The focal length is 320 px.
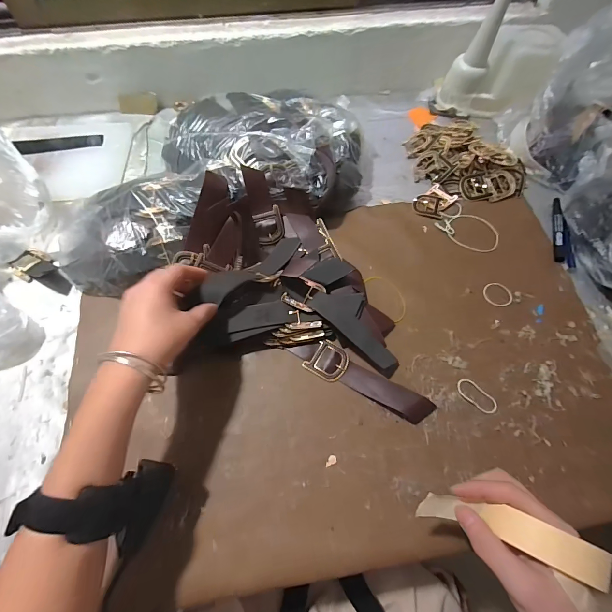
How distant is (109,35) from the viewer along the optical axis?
0.57 meters

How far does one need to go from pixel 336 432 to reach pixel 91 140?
2.104 feet

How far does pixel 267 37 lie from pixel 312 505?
75.8 cm

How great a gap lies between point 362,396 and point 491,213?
39.3cm

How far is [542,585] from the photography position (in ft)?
0.76

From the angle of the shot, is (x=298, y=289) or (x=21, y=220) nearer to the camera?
(x=298, y=289)

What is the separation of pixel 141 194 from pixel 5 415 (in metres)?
0.32

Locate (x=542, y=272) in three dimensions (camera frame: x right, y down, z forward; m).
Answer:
(0.360, -0.051, 0.489)

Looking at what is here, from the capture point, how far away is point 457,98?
0.65m

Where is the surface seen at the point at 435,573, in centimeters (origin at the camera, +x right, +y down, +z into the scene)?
(18.9, 39.0, 46.8)

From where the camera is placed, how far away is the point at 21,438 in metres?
0.37

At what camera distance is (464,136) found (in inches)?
23.34

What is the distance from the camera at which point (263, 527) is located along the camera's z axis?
33.4 cm

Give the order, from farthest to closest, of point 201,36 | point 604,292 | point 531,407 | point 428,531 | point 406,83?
point 406,83
point 201,36
point 604,292
point 531,407
point 428,531

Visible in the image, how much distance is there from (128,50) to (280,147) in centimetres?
37.7

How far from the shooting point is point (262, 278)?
16.48 inches

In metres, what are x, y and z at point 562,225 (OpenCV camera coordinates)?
(0.410, -0.128, 0.510)

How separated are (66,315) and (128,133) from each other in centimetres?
37.1

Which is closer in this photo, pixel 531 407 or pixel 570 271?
pixel 531 407

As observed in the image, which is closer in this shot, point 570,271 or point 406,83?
point 570,271

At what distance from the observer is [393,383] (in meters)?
0.41

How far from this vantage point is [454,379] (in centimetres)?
40.6

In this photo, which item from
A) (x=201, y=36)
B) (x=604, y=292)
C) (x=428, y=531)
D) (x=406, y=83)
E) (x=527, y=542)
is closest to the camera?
(x=527, y=542)
